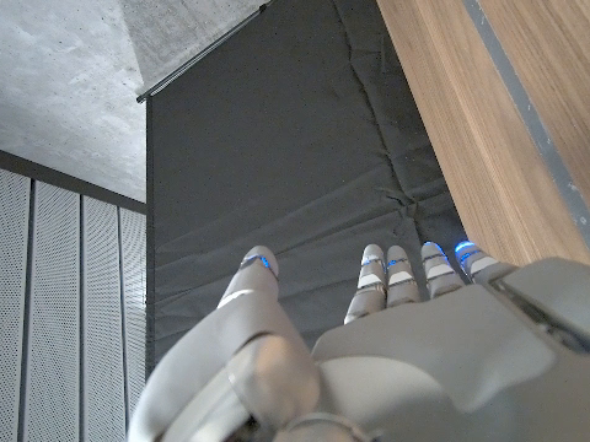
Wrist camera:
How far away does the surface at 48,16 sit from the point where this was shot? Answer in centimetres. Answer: ~97.5 centimetres
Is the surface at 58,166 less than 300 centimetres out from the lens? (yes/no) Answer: Yes
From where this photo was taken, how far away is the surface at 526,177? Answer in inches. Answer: ~8.6 inches
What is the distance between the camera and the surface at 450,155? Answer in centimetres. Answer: ~39.6 centimetres
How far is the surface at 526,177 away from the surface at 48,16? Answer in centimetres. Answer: ~133.2 centimetres
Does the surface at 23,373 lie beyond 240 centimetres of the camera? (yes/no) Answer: No
